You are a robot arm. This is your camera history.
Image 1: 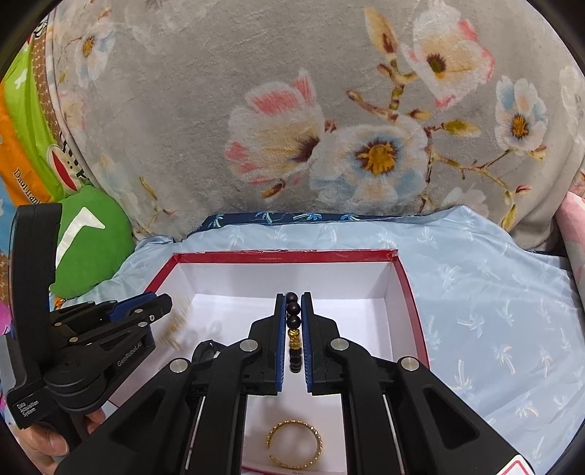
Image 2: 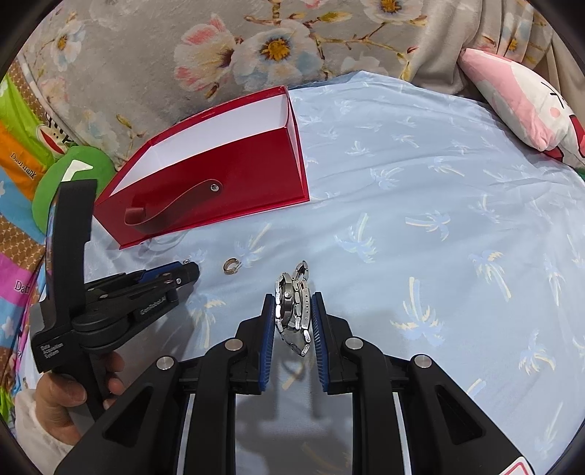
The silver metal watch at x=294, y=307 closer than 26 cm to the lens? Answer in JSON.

{"estimate": true}

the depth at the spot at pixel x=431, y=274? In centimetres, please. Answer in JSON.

{"estimate_cm": 16.3}

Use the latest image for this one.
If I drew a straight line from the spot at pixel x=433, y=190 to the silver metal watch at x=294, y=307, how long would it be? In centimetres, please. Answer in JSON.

{"estimate_cm": 21.6}

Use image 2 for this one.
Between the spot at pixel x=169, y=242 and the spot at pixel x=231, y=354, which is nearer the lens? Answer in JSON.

{"estimate": "spot at pixel x=231, y=354"}

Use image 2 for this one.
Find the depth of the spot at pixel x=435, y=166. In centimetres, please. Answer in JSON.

{"estimate_cm": 24.9}

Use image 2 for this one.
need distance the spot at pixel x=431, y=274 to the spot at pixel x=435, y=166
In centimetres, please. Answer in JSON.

{"estimate_cm": 17.5}

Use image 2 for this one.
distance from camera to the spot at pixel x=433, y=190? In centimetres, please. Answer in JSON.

{"estimate_cm": 22.3}

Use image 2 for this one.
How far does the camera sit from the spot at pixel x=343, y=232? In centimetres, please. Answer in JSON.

{"estimate_cm": 21.4}

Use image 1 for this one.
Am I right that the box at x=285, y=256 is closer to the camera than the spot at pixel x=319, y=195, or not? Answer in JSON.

{"estimate": true}

